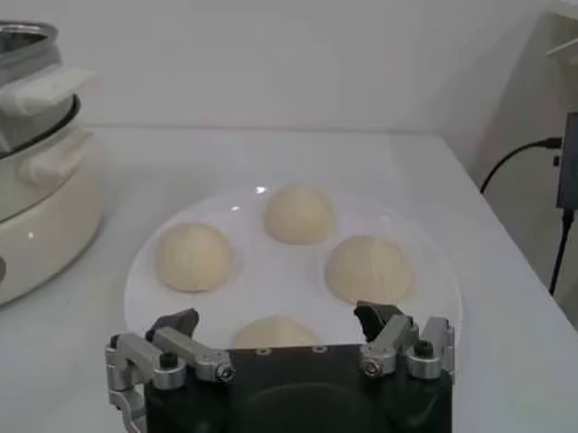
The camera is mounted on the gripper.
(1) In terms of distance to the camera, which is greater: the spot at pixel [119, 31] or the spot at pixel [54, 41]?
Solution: the spot at pixel [119, 31]
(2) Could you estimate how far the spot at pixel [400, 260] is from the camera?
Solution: ~15 in
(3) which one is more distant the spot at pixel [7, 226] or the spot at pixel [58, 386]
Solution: the spot at pixel [7, 226]
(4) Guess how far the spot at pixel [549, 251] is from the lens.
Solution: ~30 in
